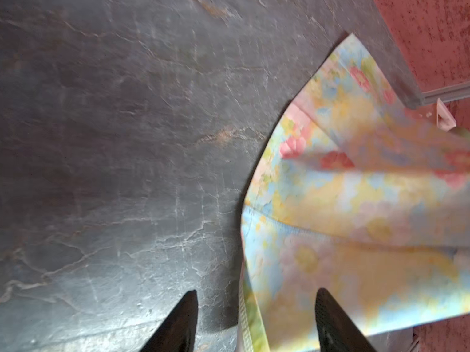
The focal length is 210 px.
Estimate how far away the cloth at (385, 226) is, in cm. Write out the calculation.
True size ~ 33.4 cm
Edge pixels: (339, 45), (411, 325)
Apparent size = sqrt((411 - 339)**2 + (325 - 45)**2) = 289 px
Distance = focal length * true size / apparent size = 210 * 33.4 / 289 = 24.3 cm
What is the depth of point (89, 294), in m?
0.125
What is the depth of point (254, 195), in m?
0.204
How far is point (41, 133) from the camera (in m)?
0.112
